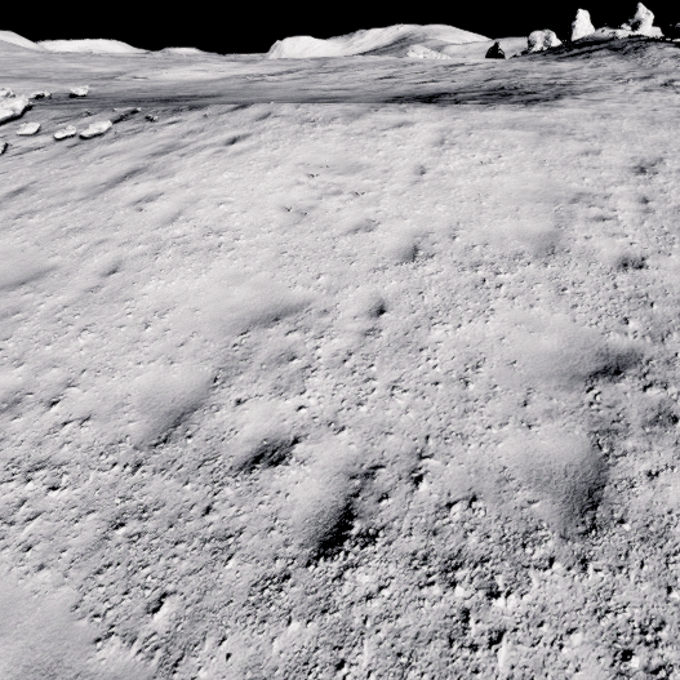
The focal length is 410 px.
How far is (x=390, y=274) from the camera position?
19.7ft

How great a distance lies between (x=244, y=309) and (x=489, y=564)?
4.10 m

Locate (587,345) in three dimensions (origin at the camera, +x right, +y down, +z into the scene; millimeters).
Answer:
(2995, 63, 4866)

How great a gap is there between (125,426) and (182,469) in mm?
908

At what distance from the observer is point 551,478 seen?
3.72 meters

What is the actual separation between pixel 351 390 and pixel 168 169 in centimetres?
661

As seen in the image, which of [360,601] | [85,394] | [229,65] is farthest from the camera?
[229,65]

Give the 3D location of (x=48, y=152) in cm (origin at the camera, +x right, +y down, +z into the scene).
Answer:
(-682, -439, 1000)

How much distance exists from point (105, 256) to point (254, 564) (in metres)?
5.46

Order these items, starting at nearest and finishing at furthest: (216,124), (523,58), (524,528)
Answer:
(524,528)
(216,124)
(523,58)

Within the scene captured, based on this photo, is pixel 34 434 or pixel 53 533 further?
pixel 34 434

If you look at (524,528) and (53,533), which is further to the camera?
(53,533)

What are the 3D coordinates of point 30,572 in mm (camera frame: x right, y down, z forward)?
(-2604, 1961, 3570)

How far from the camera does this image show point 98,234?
716 cm

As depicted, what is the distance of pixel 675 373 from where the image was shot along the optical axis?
4.48 metres

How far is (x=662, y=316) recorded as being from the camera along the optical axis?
5.17 meters

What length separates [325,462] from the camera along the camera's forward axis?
4.06 m

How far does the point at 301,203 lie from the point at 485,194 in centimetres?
341

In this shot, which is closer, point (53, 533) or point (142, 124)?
point (53, 533)

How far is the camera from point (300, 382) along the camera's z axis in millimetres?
4775

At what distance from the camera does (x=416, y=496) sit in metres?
3.72

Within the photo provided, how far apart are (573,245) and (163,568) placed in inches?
266

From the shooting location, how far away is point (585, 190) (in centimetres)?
761
